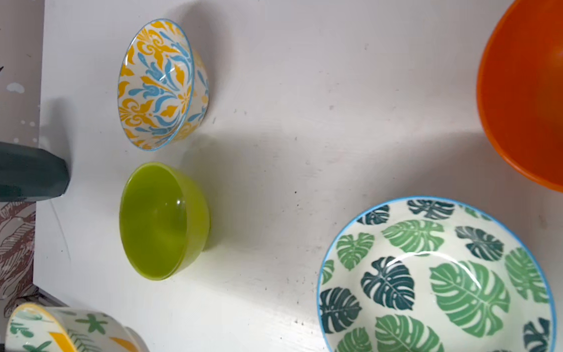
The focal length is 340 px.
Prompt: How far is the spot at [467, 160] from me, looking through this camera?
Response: The depth is 24.3 centimetres.

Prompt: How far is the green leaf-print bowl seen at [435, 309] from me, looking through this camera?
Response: The depth is 22.0 centimetres.

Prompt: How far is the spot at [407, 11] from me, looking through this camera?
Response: The depth is 27.6 centimetres.

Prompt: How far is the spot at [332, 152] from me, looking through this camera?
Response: The depth is 29.6 centimetres.

